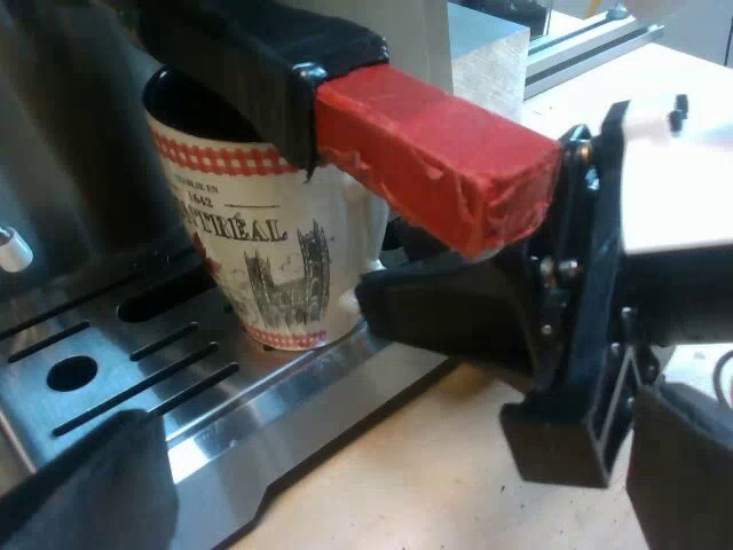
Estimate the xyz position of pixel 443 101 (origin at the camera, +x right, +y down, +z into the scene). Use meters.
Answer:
(0.013, -0.035, 0.128)

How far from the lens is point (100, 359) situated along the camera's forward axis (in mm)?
264

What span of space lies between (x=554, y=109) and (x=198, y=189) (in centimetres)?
38.6

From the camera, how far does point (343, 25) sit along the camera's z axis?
145 millimetres

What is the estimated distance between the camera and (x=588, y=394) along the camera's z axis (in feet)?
0.470

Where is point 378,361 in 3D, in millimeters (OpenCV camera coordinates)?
(1, 27, 274)

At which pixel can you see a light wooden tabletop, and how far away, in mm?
(412, 458), 293 mm

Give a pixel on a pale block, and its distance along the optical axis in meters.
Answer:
(487, 63), 0.435 meters

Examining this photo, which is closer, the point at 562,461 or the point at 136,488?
the point at 136,488

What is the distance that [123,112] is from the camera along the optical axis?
281 mm

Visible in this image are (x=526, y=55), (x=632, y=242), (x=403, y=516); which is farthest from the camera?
(x=526, y=55)

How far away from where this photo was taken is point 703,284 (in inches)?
6.69

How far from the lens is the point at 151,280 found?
300 millimetres

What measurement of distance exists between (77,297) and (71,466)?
0.211 meters

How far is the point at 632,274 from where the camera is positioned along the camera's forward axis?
6.84 inches

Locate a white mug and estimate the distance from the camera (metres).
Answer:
(275, 241), 0.215 metres

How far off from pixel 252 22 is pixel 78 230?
0.182 meters

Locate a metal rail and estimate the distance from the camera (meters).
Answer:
(584, 40), 0.563 meters

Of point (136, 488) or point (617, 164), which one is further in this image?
point (617, 164)

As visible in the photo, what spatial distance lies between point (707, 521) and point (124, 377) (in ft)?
0.706

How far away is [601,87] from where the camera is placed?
1.803ft
